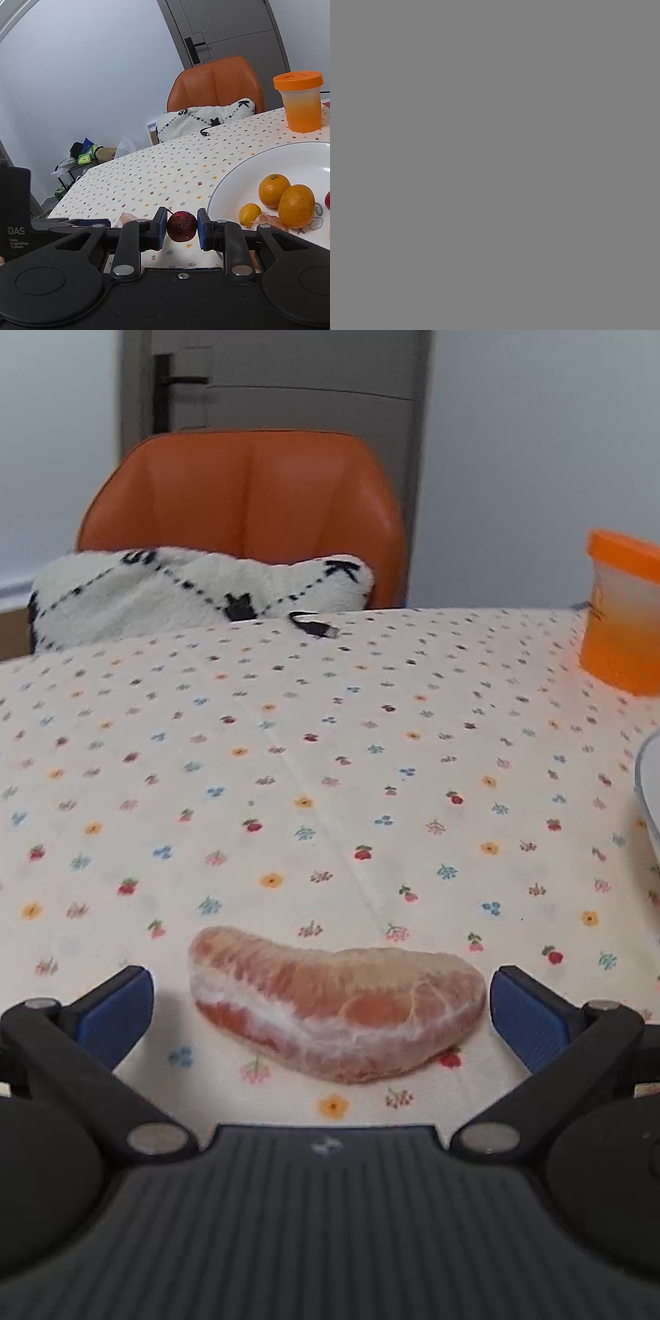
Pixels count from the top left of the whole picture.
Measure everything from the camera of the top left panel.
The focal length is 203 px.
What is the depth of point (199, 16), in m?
1.311
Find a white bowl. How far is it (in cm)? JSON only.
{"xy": [313, 158], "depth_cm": 22.5}
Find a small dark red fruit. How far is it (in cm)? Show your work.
Position in the image: (181, 226)
Opposite edges: (182, 210), (182, 242)
Size in the image = 242 - 210 = 32 px
True size ≈ 2.1 cm
Distance from the camera = focal length * true size / size in the image = 203 * 2.1 / 32 = 13.3 cm
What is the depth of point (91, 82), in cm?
162.8
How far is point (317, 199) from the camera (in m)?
0.192
